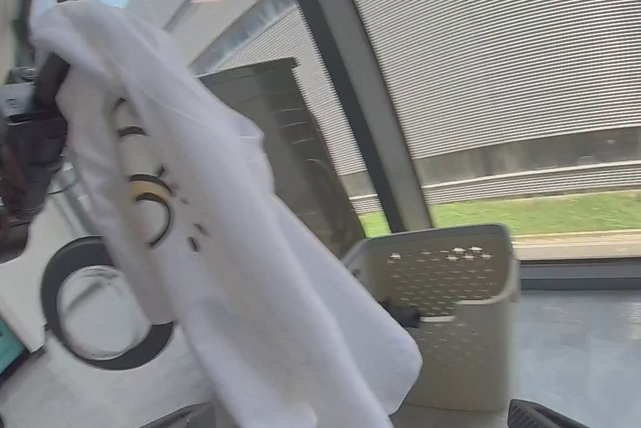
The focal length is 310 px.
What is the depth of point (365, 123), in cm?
75.7
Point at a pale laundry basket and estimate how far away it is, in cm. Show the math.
Pixel: (456, 275)
Edge pixels: (427, 230), (444, 408)
Apparent size = sqrt((444 - 427)**2 + (408 - 230)**2) = 179 px
Actual size ~ 41.9 cm
Distance = focal length * actual size / apparent size = 310 * 41.9 / 179 = 72.6 cm
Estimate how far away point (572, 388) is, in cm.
58.4
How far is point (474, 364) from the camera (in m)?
0.552
